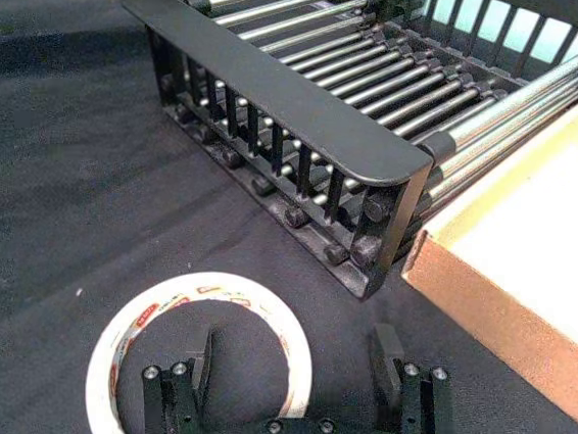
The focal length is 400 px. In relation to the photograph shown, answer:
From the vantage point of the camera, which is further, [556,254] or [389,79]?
[389,79]

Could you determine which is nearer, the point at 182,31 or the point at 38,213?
the point at 182,31

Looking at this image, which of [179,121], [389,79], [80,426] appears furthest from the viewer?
[389,79]

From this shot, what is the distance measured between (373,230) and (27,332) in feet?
0.545

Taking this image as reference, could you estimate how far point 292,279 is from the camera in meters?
0.210

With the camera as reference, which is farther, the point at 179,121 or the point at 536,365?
the point at 179,121

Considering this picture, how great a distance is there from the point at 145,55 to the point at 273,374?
0.328m

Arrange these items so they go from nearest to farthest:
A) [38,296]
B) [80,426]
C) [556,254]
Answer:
[80,426], [38,296], [556,254]

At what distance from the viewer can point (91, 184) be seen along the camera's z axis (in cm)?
25.3

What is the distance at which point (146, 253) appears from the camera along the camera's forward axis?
0.713 feet

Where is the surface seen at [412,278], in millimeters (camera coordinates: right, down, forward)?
(63, 31, 207)

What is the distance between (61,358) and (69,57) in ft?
1.005

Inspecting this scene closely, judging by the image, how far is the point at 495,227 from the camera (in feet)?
0.786

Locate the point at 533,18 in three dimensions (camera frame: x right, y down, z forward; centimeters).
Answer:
(23.1, -18.7, 38.1)

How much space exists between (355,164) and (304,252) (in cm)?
9.4

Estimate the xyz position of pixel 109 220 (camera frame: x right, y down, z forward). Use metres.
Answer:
(-0.105, 0.002, 0.233)

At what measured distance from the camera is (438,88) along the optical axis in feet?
1.116

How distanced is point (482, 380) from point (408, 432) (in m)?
0.057

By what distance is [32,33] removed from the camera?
15.85 inches

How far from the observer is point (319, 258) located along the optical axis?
0.215 metres

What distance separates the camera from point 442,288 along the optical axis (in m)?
0.192

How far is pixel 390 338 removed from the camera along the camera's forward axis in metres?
0.176

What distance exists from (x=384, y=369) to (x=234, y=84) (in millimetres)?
135
